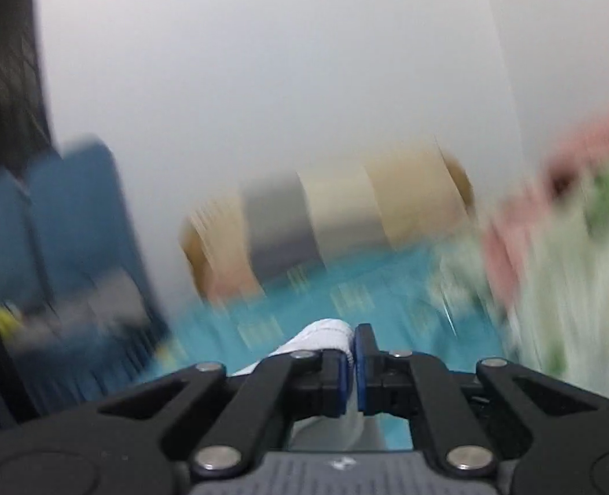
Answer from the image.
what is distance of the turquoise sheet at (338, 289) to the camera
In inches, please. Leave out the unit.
35.5
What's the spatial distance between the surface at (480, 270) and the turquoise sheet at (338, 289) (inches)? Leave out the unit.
12.8
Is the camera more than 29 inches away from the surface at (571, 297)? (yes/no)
No
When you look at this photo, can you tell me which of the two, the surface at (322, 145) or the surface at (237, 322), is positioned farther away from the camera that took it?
surface at (322, 145)
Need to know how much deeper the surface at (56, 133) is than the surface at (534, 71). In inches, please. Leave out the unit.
8.7
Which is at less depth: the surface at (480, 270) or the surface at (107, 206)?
surface at (480, 270)
